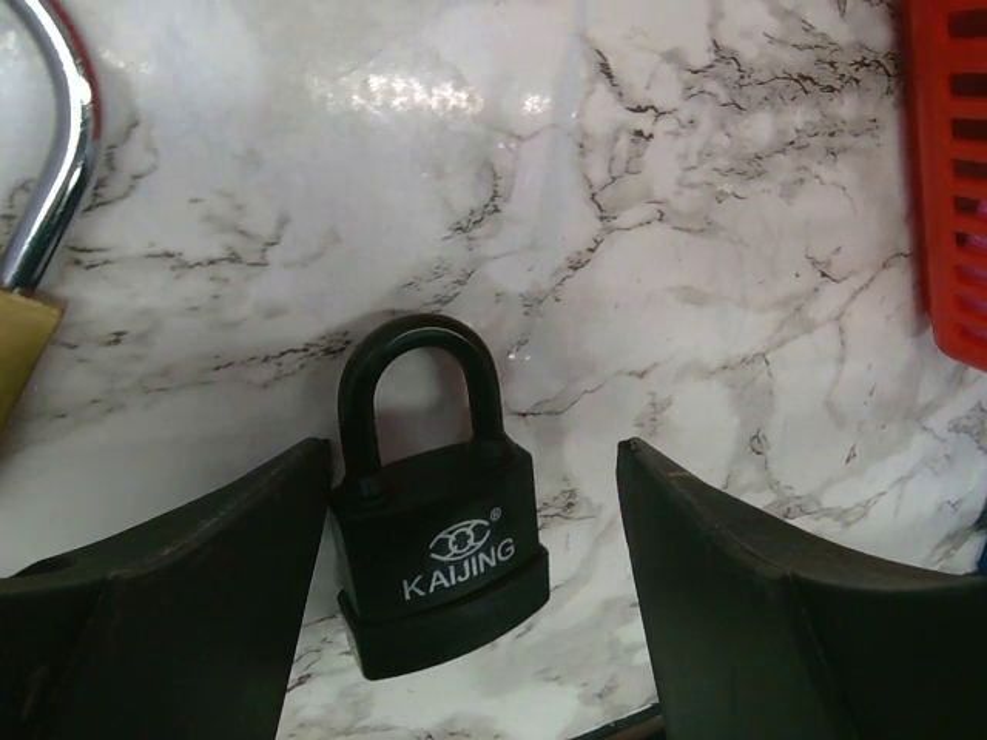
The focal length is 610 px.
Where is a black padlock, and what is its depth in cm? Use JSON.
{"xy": [443, 558], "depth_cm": 14.7}
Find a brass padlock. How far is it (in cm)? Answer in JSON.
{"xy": [28, 319], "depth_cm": 10.4}
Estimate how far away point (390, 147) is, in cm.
13.7
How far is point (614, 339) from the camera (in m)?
0.186
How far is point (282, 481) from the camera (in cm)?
11.7
